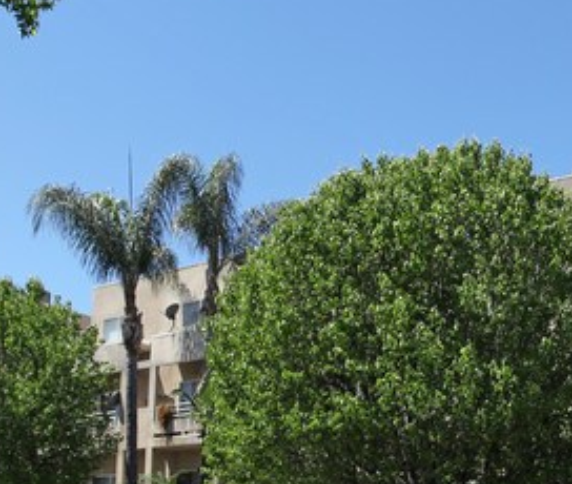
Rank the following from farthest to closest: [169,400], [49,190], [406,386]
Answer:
[169,400]
[49,190]
[406,386]

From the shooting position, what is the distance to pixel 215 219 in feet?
114

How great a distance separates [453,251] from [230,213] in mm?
11831

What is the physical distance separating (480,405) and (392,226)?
4.28 meters

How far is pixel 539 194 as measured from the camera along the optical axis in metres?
25.4

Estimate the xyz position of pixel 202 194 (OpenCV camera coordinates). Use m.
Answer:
(-2.21, -1.26, 34.81)

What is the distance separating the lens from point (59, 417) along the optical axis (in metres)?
36.1

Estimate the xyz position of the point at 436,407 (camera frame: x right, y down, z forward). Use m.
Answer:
(2.63, 2.89, 22.21)

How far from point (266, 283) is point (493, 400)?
19.3 ft

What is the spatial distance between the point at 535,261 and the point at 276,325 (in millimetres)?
5101

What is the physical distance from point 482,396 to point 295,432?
3.63m

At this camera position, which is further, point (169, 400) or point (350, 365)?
point (169, 400)

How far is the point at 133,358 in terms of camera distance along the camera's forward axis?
35.9 meters

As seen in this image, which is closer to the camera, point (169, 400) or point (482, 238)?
point (482, 238)

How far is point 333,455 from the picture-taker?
24.3 m

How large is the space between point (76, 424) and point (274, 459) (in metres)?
13.3

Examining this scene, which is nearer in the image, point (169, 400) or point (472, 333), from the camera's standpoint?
point (472, 333)

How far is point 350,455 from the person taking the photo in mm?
24170

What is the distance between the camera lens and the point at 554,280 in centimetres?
2378

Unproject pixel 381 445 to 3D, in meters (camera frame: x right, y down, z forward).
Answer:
(1.80, 3.83, 23.95)

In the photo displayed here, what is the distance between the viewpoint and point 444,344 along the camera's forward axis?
23.0m

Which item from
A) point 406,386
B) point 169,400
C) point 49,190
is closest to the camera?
point 406,386

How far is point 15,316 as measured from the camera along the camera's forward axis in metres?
36.7
